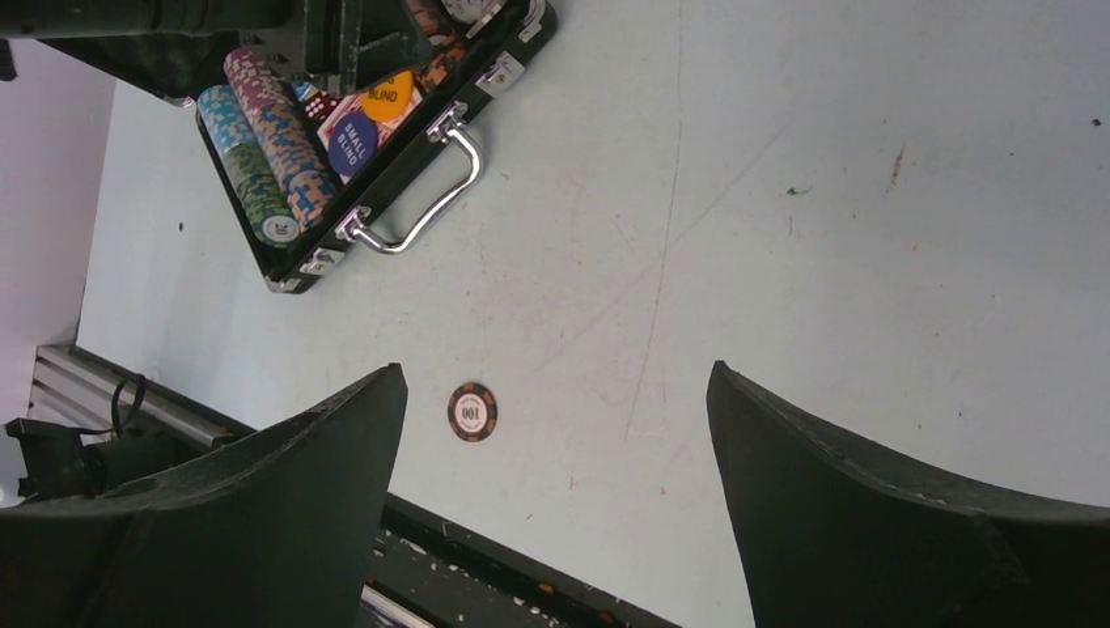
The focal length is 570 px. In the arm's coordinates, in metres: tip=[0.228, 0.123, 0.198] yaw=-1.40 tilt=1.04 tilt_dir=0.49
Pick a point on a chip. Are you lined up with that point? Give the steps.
Chip: pixel (471, 406)
Where the gripper would land if lowered straight down: (716, 365)
Offset right in the image: about -0.165 m
Offset up in the image: about -0.029 m
Image right, in the arm's axes = (cos(yaw), sin(yaw)) = (cos(-1.40), sin(-1.40)) = (0.170, -0.985)
Image up, in the arm's axes = (-sin(yaw), cos(yaw)) = (0.985, 0.170)
Move = offset right * image right + offset up * image up = -0.165 * (0.170, -0.985) + (-0.029) * (0.985, 0.170) = (-0.057, 0.158) m
Goal = tip + move = (0.228, 0.123) + (-0.057, 0.158) = (0.171, 0.281) m
Distance to move = sqrt((-0.057)^2 + 0.158^2) = 0.168 m
Lined up (within 0.02 m)? 0.168 >= 0.02, so no
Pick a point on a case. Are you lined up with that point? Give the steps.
Case: pixel (511, 33)
Where the gripper would land if lowered straight down: (716, 365)
Offset right in the image: about -0.110 m
Offset up in the image: about 0.203 m
Image right, in the arm's axes = (cos(yaw), sin(yaw)) = (cos(-1.40), sin(-1.40)) = (0.170, -0.985)
Image up, in the arm's axes = (-sin(yaw), cos(yaw)) = (0.985, 0.170)
Move = offset right * image right + offset up * image up = -0.110 * (0.170, -0.985) + 0.203 * (0.985, 0.170) = (0.181, 0.143) m
Goal = tip + move = (0.228, 0.123) + (0.181, 0.143) = (0.409, 0.266) m
Distance to move = sqrt(0.181^2 + 0.143^2) = 0.231 m
Lined up (within 0.02 m)? 0.231 >= 0.02, so no
